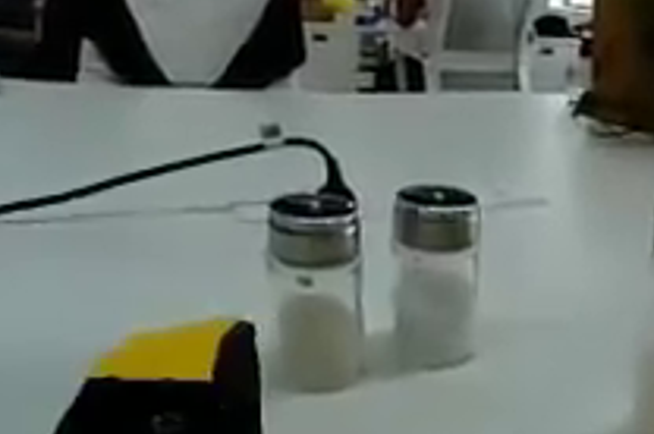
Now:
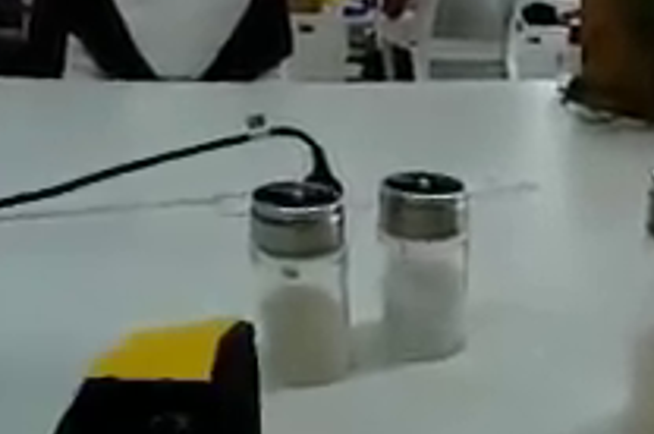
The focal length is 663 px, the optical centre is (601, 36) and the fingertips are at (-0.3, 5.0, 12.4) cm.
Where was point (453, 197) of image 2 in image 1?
[466, 209]
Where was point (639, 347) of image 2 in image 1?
[645, 360]
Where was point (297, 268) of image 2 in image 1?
[311, 278]
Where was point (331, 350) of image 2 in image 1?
[343, 358]
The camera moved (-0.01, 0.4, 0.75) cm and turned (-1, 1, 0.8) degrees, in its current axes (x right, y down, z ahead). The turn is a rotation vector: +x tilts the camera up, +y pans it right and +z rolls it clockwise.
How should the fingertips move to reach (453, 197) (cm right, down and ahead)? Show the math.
Same point in image 1: (466, 209)
Lens distortion: small
Corrected for the turn = (466, 209) rotated by (1, -1, -0.8) degrees = (457, 199)
Disparity in x = 457 - 453 = 4 px, too small to triangulate
Depth: about 30.0 cm
Right of the camera: about -6.9 cm
Down from the camera: about 7.5 cm
Offset = (right, down, depth) - fingertips = (-6.9, 7.5, 30.0) - (-0.3, 5.0, 12.4) = (-6.6, 2.5, 17.6) cm
Between the fingers? no
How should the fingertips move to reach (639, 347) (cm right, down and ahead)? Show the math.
Same point in image 1: (645, 360)
Lens distortion: too large to triangulate
Depth: about 24.3 cm
Right of the camera: about 1.5 cm
Down from the camera: about 12.4 cm
Offset = (right, down, depth) - fingertips = (1.5, 12.4, 24.3) - (-0.3, 5.0, 12.4) = (1.8, 7.4, 11.9) cm
Between the fingers? no
